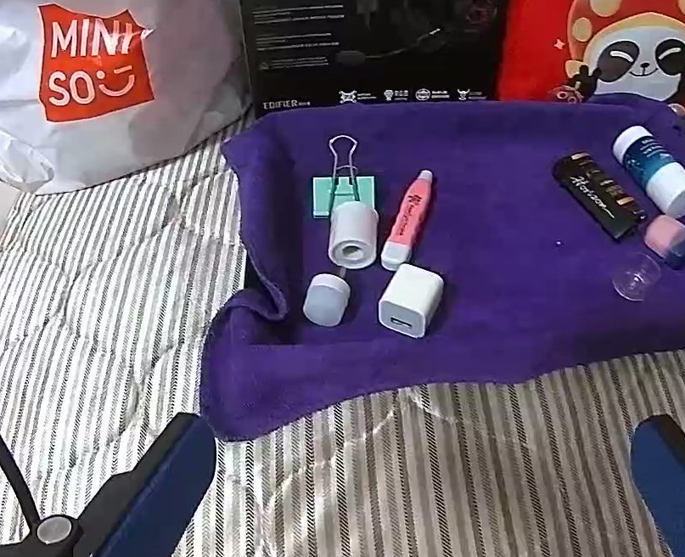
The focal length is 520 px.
### Is distance camera to the black rectangular case seen at (600, 197) smaller than 13 cm?
no

### Is distance camera to the mint binder clip seen at (345, 193) smaller than 80 cm?
yes

### Is distance camera to the blue-and-white bottle seen at (655, 171) smaller than 66 cm?
yes

### Is distance camera to the surface at (625, 70) smaller than 50 cm?
yes

### Is distance camera to the surface at (592, 433) smaller than 20 cm?
no

### Is distance camera to the white square charger seen at (412, 301) smaller than 20 cm?
no

### The surface at (550, 149) further away than the surface at (412, 279)?
yes

### Work out how much farther the purple towel seen at (501, 295) lies from the camera than the surface at (255, 447) does. No need to be exact. Reply in plain English.
Approximately 4 cm.

